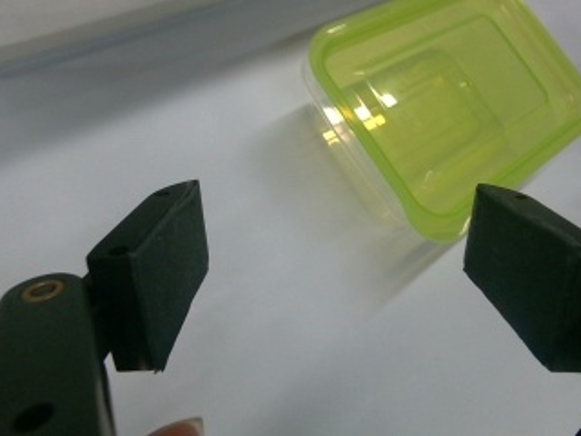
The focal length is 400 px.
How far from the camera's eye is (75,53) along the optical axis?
0.198 metres

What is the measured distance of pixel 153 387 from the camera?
0.165 m

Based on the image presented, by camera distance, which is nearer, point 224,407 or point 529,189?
point 224,407

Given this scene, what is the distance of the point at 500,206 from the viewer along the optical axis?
3.60 inches

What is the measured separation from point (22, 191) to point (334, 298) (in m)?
0.148

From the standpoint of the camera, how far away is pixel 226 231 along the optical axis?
0.192 metres

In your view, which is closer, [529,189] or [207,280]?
[207,280]

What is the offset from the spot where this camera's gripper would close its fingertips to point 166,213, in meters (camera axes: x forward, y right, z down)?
(-0.027, -0.042, -0.003)

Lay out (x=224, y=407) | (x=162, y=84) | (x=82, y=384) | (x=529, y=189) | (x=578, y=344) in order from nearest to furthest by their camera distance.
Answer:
(x=82, y=384), (x=578, y=344), (x=224, y=407), (x=162, y=84), (x=529, y=189)

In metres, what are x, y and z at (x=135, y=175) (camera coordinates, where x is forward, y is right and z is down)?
(0.189, -0.073, -0.020)

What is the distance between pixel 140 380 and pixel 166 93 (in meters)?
0.136

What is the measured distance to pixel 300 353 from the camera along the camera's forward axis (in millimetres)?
184

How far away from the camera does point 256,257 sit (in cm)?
19.2

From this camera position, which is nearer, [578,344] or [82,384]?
[82,384]

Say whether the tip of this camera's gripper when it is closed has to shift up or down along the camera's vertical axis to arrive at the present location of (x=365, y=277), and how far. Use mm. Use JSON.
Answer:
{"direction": "down", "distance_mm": 28}

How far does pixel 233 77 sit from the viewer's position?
0.710 feet

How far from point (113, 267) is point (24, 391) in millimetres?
24

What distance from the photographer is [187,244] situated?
9.0 cm

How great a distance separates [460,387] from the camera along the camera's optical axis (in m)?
0.198

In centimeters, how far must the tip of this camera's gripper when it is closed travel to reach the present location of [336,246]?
9.4

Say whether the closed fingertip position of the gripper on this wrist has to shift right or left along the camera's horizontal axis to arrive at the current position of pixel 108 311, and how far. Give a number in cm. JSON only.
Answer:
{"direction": "left", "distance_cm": 4.9}

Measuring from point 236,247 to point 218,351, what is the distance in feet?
0.156

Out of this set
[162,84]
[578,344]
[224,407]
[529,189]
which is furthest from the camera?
[529,189]

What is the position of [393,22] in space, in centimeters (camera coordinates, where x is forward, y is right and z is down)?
(20.4, 5.4, -10.3)

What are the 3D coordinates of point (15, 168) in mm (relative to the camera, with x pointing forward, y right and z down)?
(177, -120, -22)

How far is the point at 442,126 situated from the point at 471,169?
33 millimetres

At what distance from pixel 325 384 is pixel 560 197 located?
20.1cm
